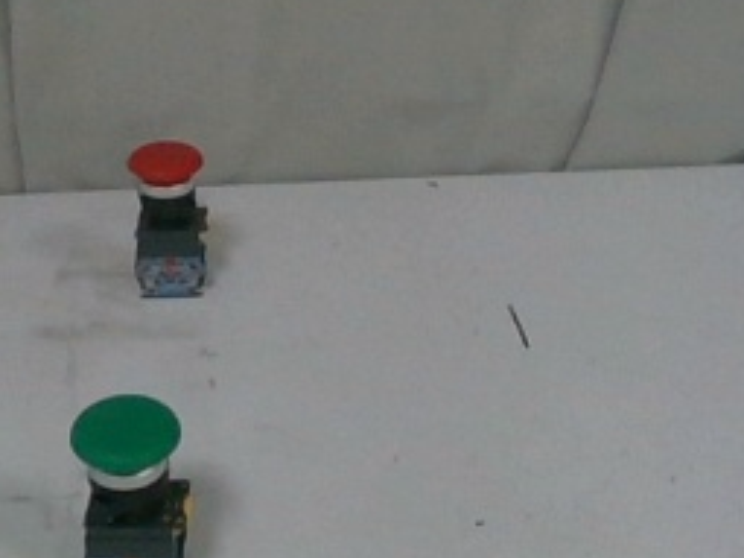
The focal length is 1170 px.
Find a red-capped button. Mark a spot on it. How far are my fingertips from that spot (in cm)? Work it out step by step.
Where the fingertips would meet: at (300, 518), depth ≈ 10.0 cm
Red-capped button: at (164, 162), depth ≈ 58.0 cm
Forward = object depth − fingertip depth = 58.0 − 10.0 = 48.0 cm
Right of the fingertips ≈ -3.0 cm
Down from the fingertips ≈ -6.9 cm
Distance = √(forward² + right² + down²) = √(48.0² + (-3.0)² + (-6.9)²) = 48.6 cm
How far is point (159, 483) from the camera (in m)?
0.41
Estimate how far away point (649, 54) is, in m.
0.67
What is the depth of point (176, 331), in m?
0.58
